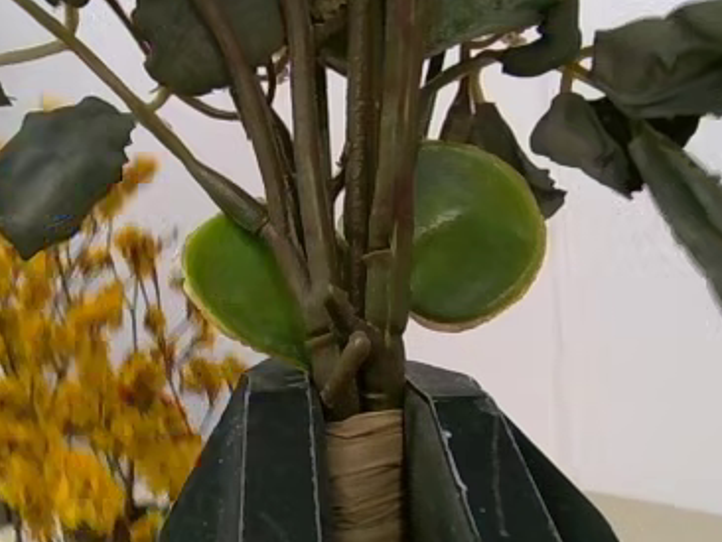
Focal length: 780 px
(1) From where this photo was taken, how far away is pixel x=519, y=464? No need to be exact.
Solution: 7 cm
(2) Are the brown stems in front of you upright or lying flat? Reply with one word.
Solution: Upright
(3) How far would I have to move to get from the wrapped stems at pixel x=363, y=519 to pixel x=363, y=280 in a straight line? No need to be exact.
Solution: 3 cm
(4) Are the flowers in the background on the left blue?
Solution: No, the flowers on the left are yellow.
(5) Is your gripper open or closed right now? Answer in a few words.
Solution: Closed around the wrapped stems
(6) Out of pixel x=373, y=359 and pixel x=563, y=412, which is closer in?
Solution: pixel x=373, y=359
